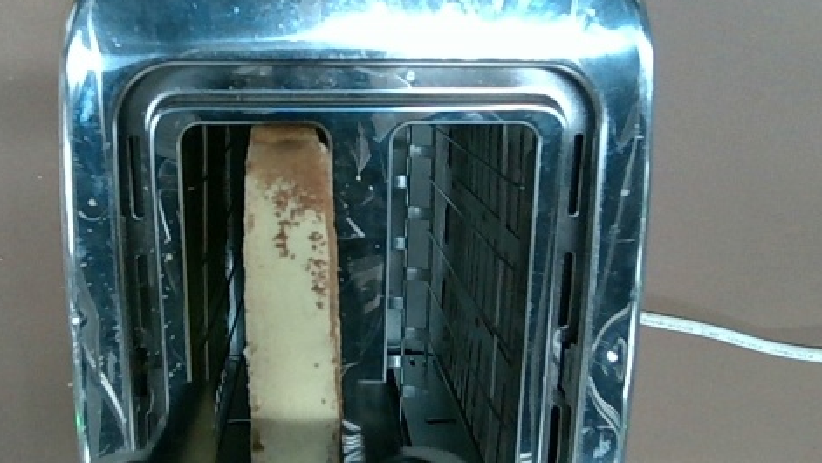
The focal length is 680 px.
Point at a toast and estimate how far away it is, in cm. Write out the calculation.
Position in the image: (294, 345)
Edge pixels: (243, 353), (339, 352)
Apparent size = √((339 - 243)² + (353 - 352)²) = 96 px
Real size ≈ 1.9 cm
Distance = focal length · real size / apparent size = 680 · 1.9 / 96 = 13.5 cm
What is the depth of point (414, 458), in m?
0.121
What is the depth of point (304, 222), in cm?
13.6
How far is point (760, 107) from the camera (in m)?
0.348
